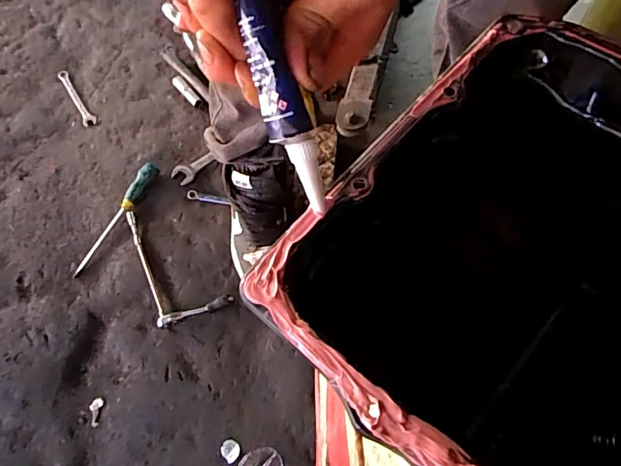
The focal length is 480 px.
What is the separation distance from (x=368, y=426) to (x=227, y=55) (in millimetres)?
176

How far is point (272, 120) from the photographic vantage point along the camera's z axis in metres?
0.226

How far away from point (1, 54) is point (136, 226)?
572 mm

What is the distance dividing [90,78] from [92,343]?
583 mm

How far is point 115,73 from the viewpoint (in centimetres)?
104.4

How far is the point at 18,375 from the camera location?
0.771 m

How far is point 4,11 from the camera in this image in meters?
1.124

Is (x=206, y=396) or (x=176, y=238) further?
(x=176, y=238)

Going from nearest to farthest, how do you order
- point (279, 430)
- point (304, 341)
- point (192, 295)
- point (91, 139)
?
1. point (304, 341)
2. point (279, 430)
3. point (192, 295)
4. point (91, 139)

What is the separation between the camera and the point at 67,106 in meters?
1.012

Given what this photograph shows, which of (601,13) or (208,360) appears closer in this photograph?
(208,360)

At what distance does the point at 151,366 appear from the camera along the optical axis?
78.6 centimetres

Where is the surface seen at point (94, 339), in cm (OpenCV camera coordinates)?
(-36.1, 17.8, 80.1)

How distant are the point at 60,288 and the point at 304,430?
482 mm

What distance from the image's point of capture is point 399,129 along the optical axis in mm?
269

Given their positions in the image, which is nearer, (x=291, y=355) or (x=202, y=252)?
(x=291, y=355)

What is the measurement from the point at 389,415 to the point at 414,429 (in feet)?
0.035

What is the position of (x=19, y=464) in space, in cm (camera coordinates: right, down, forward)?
(-43.6, 34.7, 71.7)

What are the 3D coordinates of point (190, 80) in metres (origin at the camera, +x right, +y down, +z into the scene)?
(-0.250, -0.318, 1.004)

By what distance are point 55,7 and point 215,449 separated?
3.478 feet

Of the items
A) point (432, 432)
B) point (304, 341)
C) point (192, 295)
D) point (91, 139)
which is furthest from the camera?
point (91, 139)

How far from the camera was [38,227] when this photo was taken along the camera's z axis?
35.00 inches

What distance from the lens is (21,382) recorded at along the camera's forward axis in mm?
768
